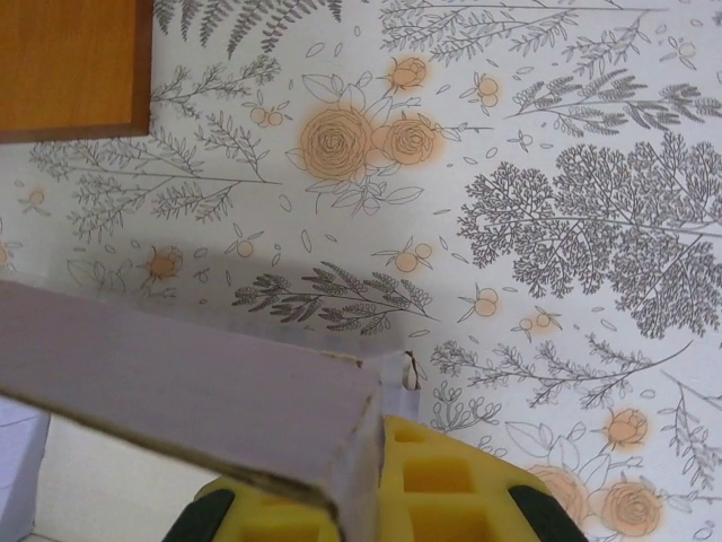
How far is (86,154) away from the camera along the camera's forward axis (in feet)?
0.85

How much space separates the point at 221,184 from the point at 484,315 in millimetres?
163

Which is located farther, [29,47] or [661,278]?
[29,47]

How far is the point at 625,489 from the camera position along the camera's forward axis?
0.22m

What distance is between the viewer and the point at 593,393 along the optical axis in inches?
8.83

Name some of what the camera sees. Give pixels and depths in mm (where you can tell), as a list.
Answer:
- thin lilac wall (181, 390)
- wooden block (68, 62): 245 mm

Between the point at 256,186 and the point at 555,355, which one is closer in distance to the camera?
the point at 555,355

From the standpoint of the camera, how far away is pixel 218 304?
245 millimetres

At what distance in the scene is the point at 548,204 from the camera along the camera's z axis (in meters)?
0.23

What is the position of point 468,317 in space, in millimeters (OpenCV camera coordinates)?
(55, 25, 233)

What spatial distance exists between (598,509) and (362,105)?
9.67 inches

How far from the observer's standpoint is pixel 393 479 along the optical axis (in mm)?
67

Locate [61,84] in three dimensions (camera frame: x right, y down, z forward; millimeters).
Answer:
(-170, -105, 245)

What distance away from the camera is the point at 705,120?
0.760ft

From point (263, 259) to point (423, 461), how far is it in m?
0.19

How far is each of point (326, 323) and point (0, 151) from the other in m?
0.23

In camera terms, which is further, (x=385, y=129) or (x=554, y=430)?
(x=385, y=129)

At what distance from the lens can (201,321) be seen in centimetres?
24.5
